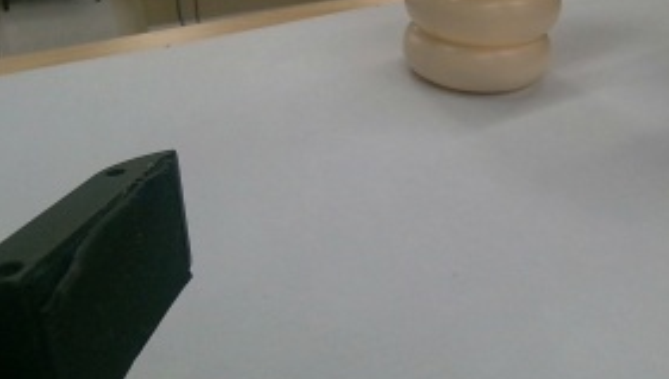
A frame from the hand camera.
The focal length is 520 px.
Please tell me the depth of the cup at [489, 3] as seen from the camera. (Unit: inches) 11.7
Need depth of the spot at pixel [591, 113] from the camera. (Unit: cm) 30.8
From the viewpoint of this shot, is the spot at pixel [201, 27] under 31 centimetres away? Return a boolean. False
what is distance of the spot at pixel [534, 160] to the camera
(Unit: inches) 10.6
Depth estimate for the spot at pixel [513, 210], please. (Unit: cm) 23.6
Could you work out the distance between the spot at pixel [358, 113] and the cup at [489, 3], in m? 0.103
